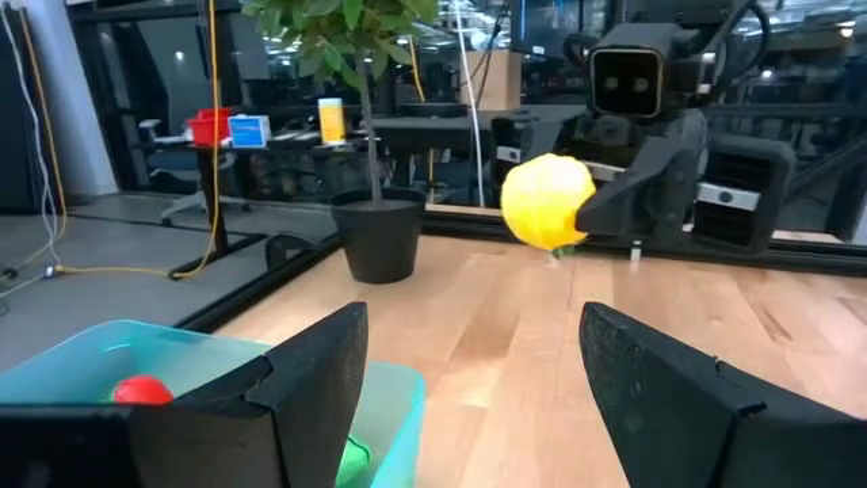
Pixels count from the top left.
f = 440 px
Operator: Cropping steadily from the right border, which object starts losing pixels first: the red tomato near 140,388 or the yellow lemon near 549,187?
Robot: the yellow lemon
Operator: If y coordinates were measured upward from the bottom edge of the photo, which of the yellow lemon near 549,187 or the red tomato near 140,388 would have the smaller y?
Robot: the red tomato
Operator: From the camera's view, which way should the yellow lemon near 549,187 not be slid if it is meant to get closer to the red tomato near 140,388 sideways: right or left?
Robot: right
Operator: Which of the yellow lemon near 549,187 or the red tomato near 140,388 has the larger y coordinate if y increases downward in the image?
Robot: the red tomato
